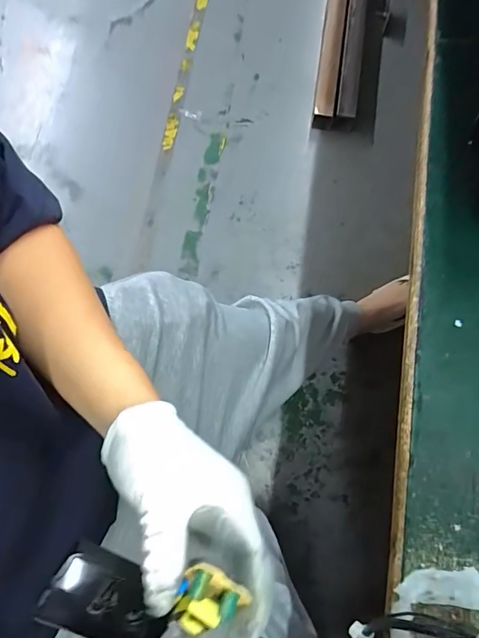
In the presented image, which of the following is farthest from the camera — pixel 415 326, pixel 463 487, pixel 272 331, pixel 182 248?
pixel 182 248

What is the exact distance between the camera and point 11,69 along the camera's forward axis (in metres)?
1.320

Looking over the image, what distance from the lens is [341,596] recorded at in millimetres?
820

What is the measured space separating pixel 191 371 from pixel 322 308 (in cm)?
40.4

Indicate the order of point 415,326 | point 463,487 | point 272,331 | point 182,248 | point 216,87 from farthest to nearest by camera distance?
point 216,87
point 182,248
point 272,331
point 415,326
point 463,487

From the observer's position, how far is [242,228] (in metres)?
1.121

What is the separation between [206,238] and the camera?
3.638 feet

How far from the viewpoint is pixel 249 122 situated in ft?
3.919

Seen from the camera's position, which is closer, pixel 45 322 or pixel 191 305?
pixel 45 322

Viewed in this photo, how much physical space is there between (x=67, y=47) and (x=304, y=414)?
120.0cm

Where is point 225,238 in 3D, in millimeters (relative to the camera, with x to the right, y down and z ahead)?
(-31, -190, 1104)

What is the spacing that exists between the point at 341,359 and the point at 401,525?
0.772 metres

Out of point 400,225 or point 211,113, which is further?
point 211,113

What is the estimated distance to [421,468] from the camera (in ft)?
0.817

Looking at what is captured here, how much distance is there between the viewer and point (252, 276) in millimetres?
1076

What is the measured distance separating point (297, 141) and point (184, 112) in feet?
0.980

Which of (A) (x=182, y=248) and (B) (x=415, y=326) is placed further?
(A) (x=182, y=248)

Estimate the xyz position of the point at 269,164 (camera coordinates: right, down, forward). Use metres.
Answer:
(0.085, -0.406, 1.222)

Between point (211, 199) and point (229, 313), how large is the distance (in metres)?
0.552

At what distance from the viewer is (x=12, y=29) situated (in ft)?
4.411

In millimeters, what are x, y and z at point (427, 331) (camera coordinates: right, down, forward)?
(122, 9, 280)

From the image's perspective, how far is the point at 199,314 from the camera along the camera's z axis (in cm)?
52.6

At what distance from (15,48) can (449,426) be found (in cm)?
153.0
